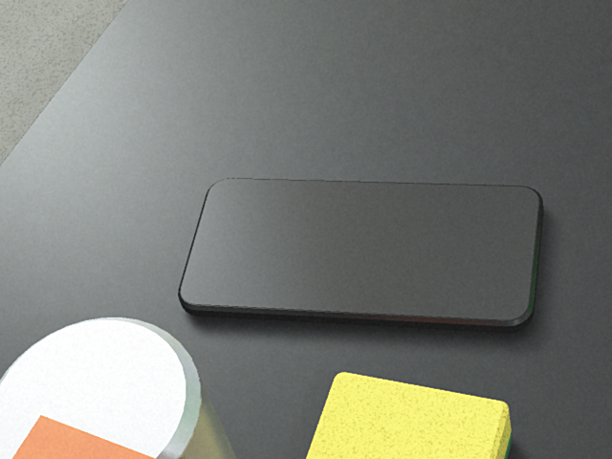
Operator: The phone at x=366, y=253: more than 1m from the lens or not? Yes or no?
Robot: no
Operator: The spot at pixel x=275, y=192: more than 0.4m from the lens or not? Yes or no?
Robot: yes
Operator: The spot at pixel x=432, y=297: more than 1m from the lens or not? Yes or no?
Robot: no
Operator: The spot at pixel x=134, y=341: more than 0.3m from the lens or not? Yes or no?
Robot: yes
Operator: The spot at pixel x=139, y=328: more than 0.7m from the lens or not? Yes or no?
Robot: no
Operator: The spot at pixel x=26, y=448: more than 0.1m from the lens or not? Yes or no?
Robot: yes
Operator: Quick one: depth of the spot at pixel x=277, y=251? Tell me briefly.
Robot: Its depth is about 0.59m.
